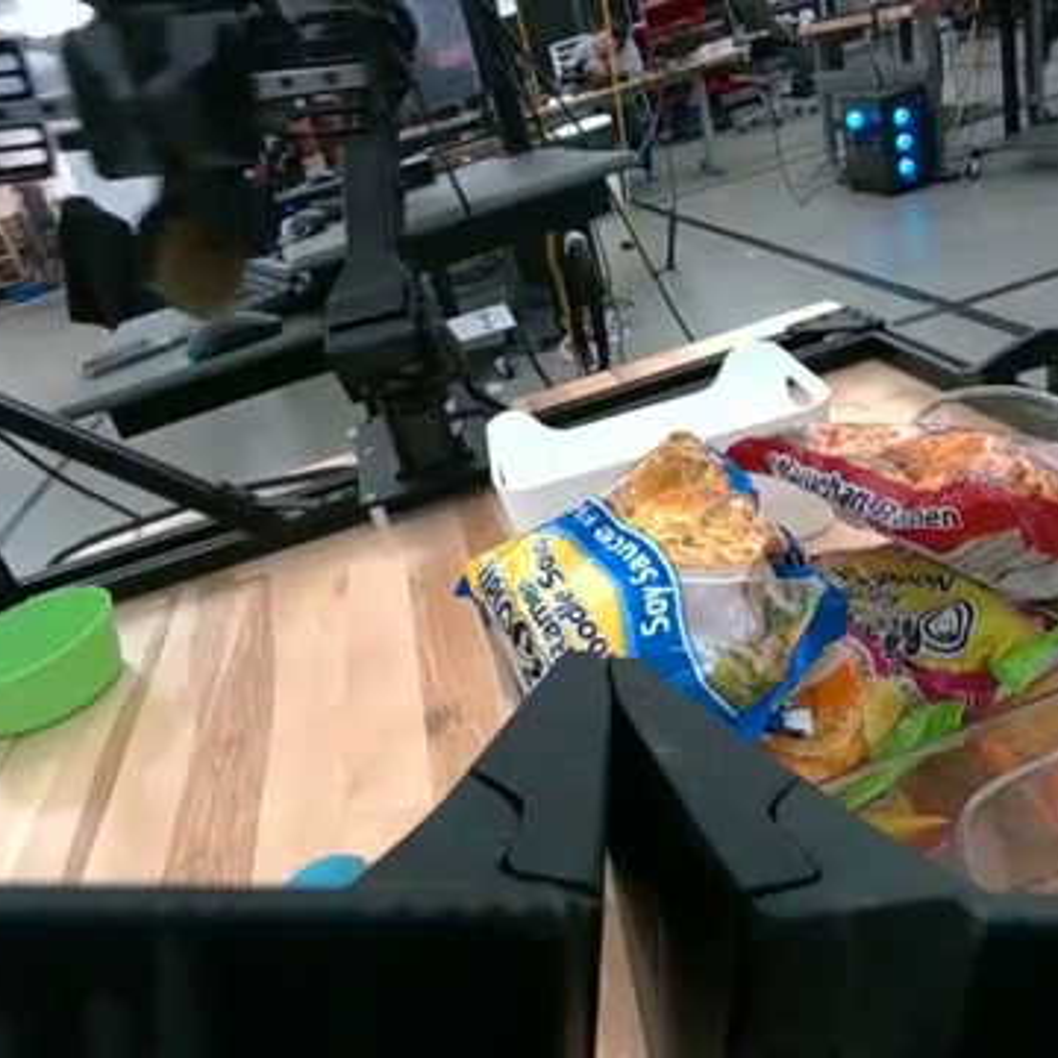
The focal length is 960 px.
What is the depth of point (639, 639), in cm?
29.0
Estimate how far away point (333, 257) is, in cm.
121.5
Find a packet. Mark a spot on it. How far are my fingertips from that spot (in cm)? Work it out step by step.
Where the fingertips would meet: pixel (610, 699), depth ≈ 10.9 cm
Packet: pixel (1050, 518), depth ≈ 27.9 cm
Forward = object depth - fingertip depth = 27.9 - 10.9 = 17.0 cm
Right of the fingertips ≈ 14.6 cm
Down from the fingertips ≈ -2.4 cm
Total distance = √(forward² + right² + down²) = √(17.0² + 14.6² + (-2.4)²) = 22.5 cm
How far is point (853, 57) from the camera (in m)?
5.414
